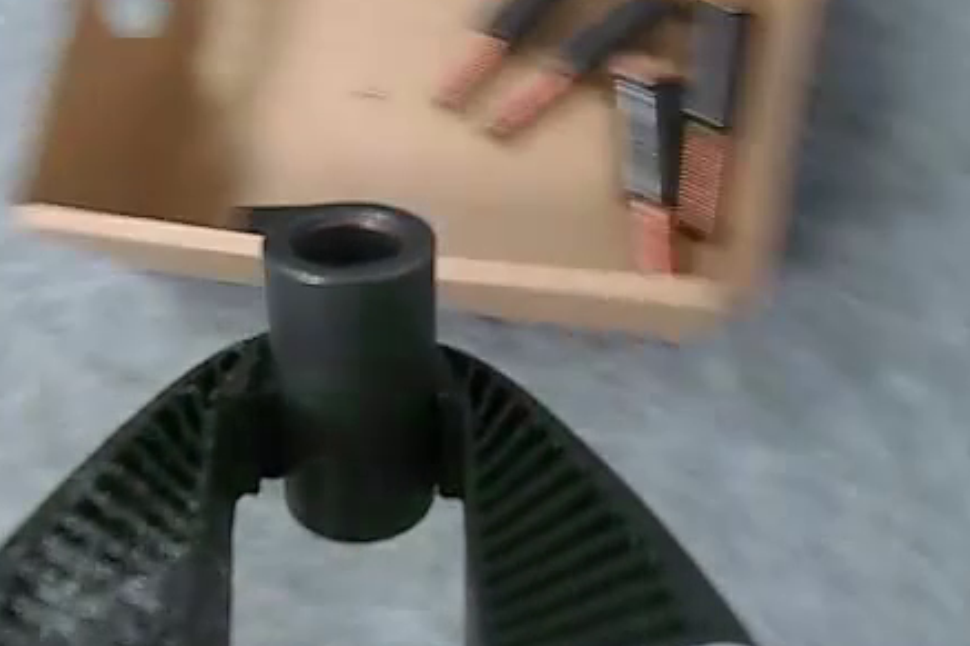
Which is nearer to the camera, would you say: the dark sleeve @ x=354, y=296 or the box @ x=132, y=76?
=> The dark sleeve
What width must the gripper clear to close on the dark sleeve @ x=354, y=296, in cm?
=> 2.0 centimetres
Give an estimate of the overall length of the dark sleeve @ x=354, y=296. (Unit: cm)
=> 4.3 centimetres
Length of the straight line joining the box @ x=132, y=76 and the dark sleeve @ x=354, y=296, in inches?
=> 9.5 inches
